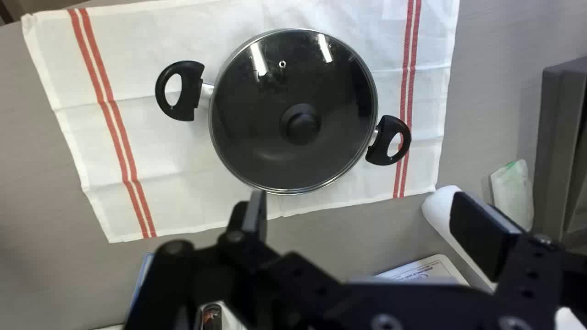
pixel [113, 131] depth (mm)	559
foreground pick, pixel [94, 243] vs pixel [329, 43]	pixel [329, 43]
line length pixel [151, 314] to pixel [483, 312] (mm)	82
